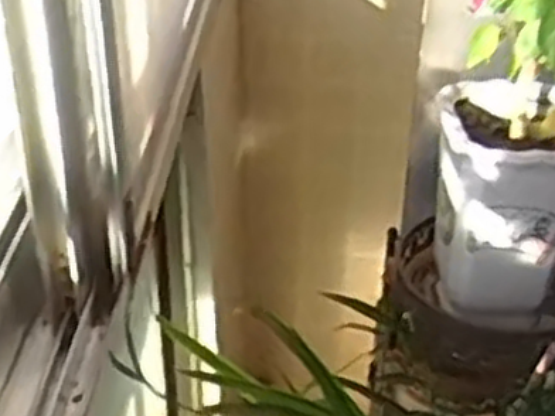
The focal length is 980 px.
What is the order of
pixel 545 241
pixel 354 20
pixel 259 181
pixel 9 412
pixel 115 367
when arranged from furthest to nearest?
1. pixel 259 181
2. pixel 354 20
3. pixel 545 241
4. pixel 115 367
5. pixel 9 412

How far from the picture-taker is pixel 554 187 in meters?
0.998

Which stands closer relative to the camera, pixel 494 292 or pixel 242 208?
pixel 494 292

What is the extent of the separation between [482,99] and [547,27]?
271 mm

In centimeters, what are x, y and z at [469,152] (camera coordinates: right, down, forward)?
(19.5, -5.7, 98.2)

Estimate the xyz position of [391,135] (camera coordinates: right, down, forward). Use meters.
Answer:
(0.174, -0.111, 1.481)

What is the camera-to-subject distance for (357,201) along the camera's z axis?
1538 millimetres

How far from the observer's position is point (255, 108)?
141.9 centimetres

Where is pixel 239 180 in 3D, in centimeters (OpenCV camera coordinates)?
(-5.6, -4.2, 148.3)

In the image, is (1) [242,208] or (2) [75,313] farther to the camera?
(1) [242,208]

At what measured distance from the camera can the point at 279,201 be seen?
151.0 centimetres

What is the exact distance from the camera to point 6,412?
0.611 metres

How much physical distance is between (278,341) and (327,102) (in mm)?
462

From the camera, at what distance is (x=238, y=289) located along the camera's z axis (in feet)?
5.076

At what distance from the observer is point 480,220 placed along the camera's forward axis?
1.024 metres

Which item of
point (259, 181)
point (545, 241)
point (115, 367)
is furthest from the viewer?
point (259, 181)

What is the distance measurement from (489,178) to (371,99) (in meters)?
0.472

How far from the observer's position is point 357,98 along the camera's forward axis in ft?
4.684

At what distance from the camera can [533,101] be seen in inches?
43.36

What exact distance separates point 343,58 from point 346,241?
33.2 centimetres

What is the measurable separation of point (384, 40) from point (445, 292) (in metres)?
0.391

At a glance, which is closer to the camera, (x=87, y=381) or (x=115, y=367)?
(x=87, y=381)

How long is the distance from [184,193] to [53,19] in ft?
1.792
